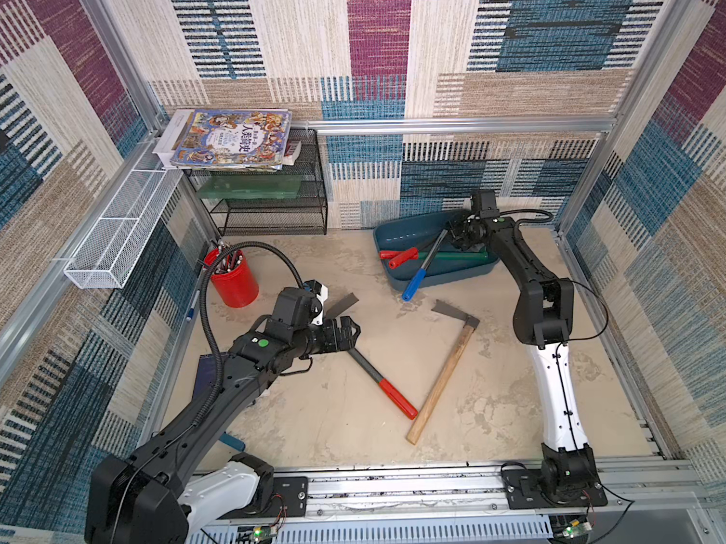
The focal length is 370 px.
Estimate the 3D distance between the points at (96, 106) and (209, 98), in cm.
23.9
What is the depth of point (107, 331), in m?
0.776
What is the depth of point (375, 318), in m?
1.052
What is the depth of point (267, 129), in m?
0.835
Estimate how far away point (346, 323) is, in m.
0.725
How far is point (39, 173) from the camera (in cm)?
62.5
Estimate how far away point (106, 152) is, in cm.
78.7
